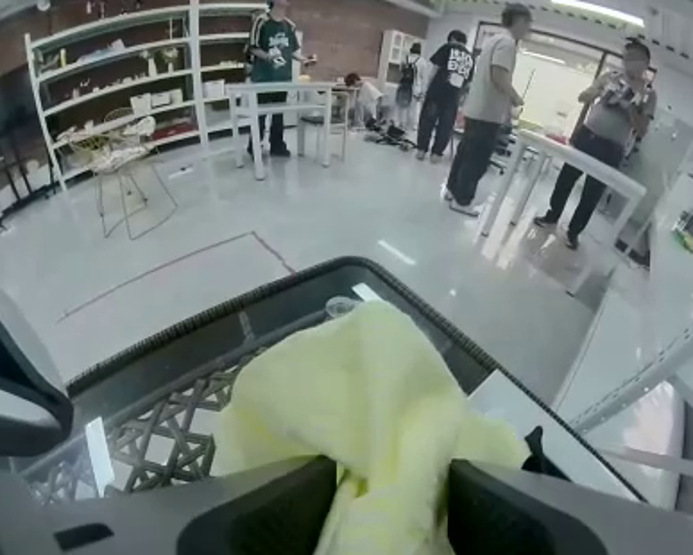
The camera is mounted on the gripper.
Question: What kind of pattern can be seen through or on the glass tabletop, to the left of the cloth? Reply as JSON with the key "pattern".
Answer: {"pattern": "geometric lattice"}

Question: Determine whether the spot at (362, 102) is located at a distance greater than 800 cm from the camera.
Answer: No.

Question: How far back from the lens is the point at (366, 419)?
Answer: 8 cm.

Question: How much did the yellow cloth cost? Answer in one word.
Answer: Unknown

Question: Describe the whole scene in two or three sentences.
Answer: A gripper holds a crumpled pale yellow cloth over a dark-rimmed glass tabletop in a bright room with a shiny light floor. Several people stand in the background near white tables, and white shelves holding assorted items line the wall on the left.

